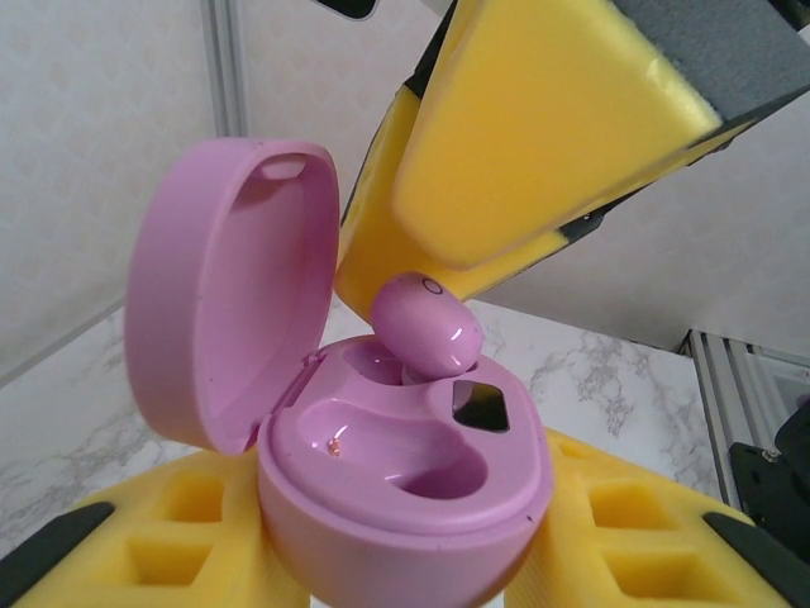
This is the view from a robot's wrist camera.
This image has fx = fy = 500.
Input: If the lid slid sideways at a constant speed, which way, left or right, would get it out of the photo later?
Output: right
Input: Was the camera aimed too far left to have the lid centred?
Output: no
